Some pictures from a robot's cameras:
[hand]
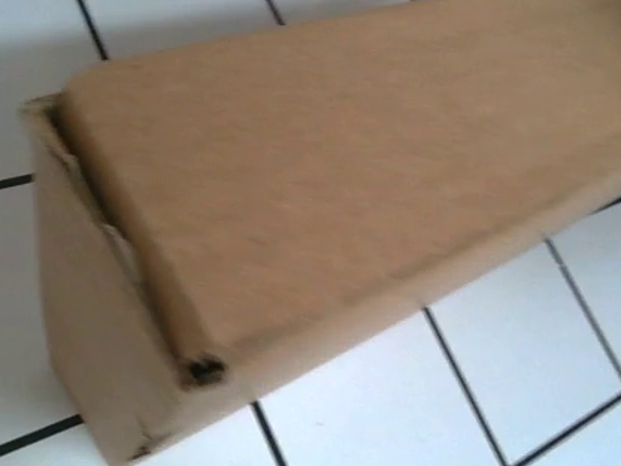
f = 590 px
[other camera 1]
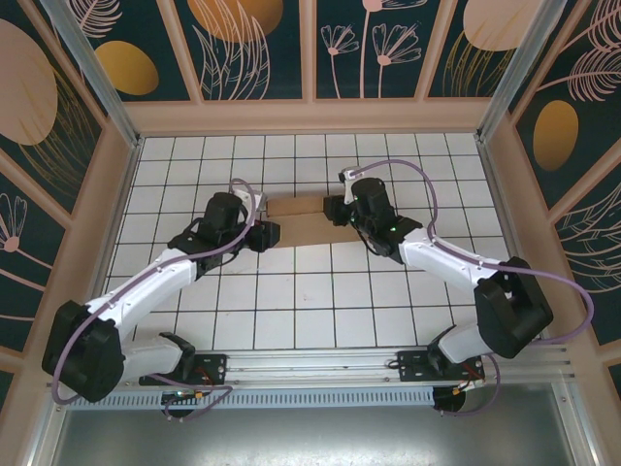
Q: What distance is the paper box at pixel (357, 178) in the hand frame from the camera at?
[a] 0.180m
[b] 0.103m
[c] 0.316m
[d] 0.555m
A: b
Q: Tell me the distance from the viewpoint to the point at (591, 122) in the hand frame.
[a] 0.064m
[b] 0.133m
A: b
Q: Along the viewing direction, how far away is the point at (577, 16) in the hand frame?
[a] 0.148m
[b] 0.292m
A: a
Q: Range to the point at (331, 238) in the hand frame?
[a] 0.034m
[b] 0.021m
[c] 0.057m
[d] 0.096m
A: d
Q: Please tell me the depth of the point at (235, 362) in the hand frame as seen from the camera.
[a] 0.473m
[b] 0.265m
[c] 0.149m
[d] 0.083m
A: d
